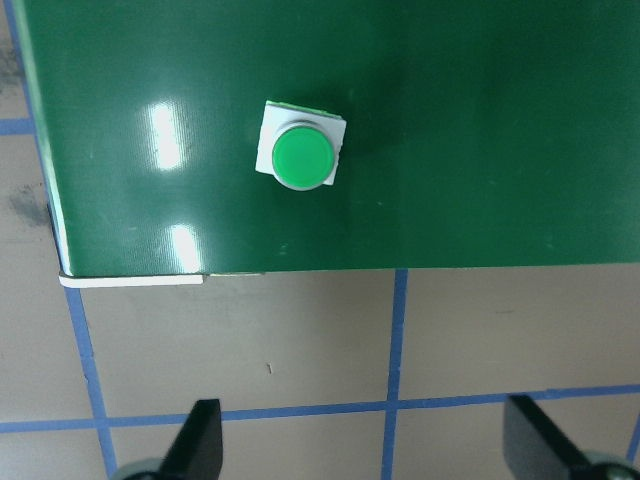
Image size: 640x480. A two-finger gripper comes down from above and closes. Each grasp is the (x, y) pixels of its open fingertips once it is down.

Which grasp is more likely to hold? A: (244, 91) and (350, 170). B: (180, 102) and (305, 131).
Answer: A

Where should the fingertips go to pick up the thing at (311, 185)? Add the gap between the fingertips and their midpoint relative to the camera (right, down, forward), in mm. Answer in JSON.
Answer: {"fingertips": [[238, 129], [357, 157]], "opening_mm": 62, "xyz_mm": [-13, -48, 235]}

